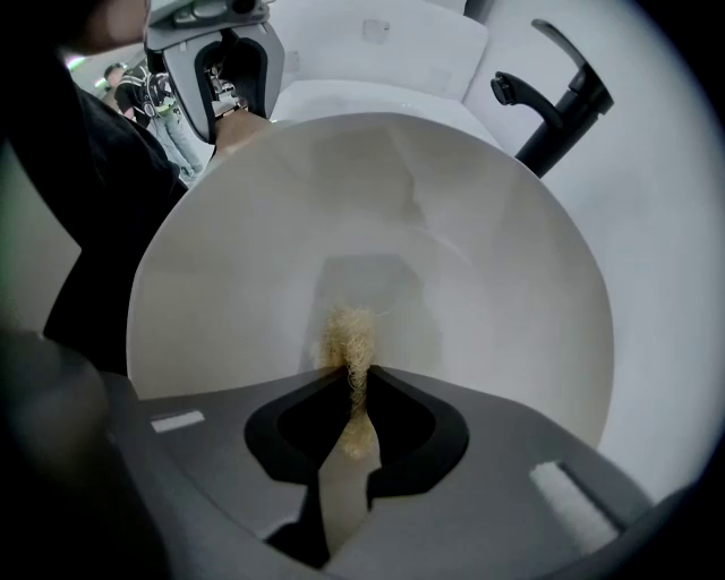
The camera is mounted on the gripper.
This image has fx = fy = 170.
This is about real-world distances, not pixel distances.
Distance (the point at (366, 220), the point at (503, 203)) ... 13 centimeters.
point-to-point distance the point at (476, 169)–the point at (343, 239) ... 14 centimeters.
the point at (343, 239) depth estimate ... 16 centimeters.
